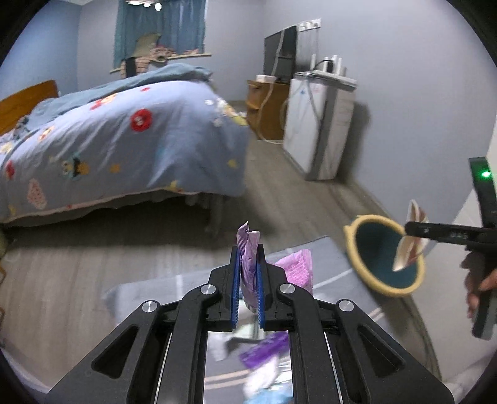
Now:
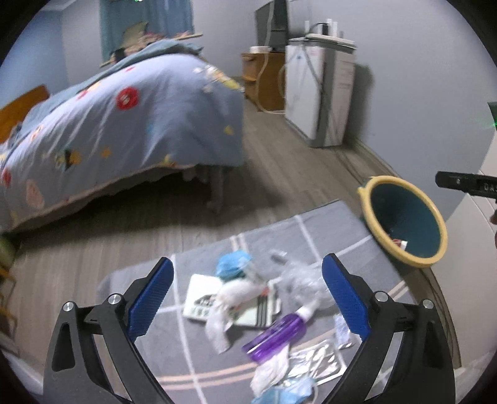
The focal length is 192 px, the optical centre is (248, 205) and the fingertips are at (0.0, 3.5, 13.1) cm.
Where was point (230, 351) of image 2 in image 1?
[228, 360]
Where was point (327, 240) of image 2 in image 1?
[313, 270]
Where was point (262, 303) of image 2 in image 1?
[257, 321]
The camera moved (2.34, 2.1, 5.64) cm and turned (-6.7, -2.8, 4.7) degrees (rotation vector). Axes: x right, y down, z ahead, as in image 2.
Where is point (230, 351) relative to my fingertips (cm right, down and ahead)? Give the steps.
In image 1: (228, 360)
Lens distortion: too large to triangulate
Estimated depth ≈ 21.3 cm
Right of the camera ≈ -2.6 cm
Down from the camera ≈ 20.9 cm
From the fingertips = (right, down, depth) - fingertips = (-2.6, 20.9, 21.3) - (0.0, 3.5, 13.1) = (-2.6, 17.4, 8.2) cm
Would the fingertips close on that exact spot? no
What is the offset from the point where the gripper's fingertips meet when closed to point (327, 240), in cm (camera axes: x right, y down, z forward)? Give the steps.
In image 1: (313, 270)
Lens distortion: small
Without the rotation = (313, 270) rotated by (6.7, 2.8, -4.7) degrees = (326, 241)
Disparity in x = 326 - 327 = -1 px, too small to triangulate
Estimated depth ≈ 33.2 cm
Right of the camera ≈ 14.6 cm
Down from the camera ≈ 6.5 cm
From the fingertips = (right, down, depth) - fingertips = (14.6, 6.5, 33.2) - (0.0, 3.5, 13.1) = (14.6, 3.0, 20.1) cm
Would the fingertips close on that exact spot? no
